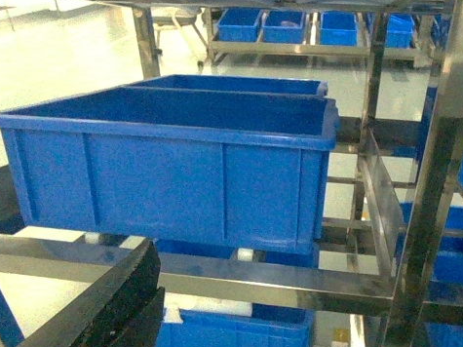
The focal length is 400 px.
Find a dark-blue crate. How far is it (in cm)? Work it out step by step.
Pixel: (178, 165)
Endpoints: (5, 145), (325, 176)
Apparent size = sqrt((325 - 5)**2 + (176 - 145)**2) = 321 px
Real size ~ 43.9 cm
Depth = focal length * real size / apparent size = 400 * 43.9 / 321 = 54.7 cm
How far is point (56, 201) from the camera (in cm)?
55.8
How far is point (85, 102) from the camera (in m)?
0.716
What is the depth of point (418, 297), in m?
0.461
